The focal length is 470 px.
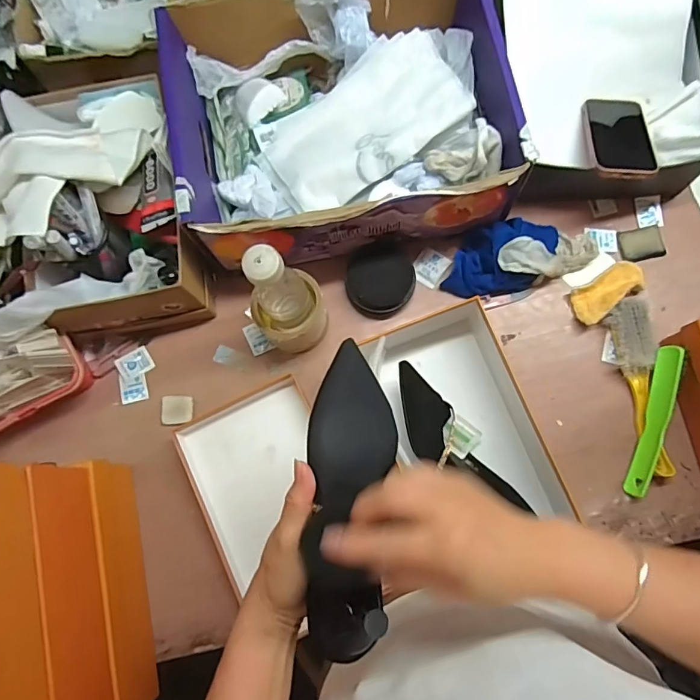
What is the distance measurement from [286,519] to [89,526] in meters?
0.31

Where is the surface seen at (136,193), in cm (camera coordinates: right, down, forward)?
(-27.7, -20.2, 65.3)

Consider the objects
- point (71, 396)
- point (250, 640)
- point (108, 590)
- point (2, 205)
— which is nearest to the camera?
point (250, 640)

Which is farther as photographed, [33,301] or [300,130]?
[300,130]

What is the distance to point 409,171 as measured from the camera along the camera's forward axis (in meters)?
0.61

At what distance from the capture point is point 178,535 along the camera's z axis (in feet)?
2.02

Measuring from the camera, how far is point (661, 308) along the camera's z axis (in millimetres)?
625

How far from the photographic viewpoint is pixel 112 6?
0.71 meters

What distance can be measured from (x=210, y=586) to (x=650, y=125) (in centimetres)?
81.9

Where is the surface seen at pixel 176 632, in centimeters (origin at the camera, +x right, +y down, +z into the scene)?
(-21.4, 35.5, 58.2)

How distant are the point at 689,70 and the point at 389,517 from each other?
704 millimetres

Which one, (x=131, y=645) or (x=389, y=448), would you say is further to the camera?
(x=131, y=645)

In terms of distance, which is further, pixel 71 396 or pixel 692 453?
pixel 71 396

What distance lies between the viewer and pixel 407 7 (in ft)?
2.15

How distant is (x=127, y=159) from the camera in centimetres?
60.5

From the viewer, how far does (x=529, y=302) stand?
0.64 metres

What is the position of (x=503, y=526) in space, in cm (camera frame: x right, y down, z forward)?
(9.9, 11.5, 29.2)

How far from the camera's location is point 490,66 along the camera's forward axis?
1.910 ft

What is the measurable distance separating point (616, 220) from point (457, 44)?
32.0cm

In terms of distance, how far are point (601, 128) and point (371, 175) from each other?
31.2 cm

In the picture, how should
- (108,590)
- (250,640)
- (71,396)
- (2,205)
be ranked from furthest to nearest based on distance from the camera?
1. (71,396)
2. (2,205)
3. (108,590)
4. (250,640)

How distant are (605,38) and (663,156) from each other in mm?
194

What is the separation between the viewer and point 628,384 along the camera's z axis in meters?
0.60
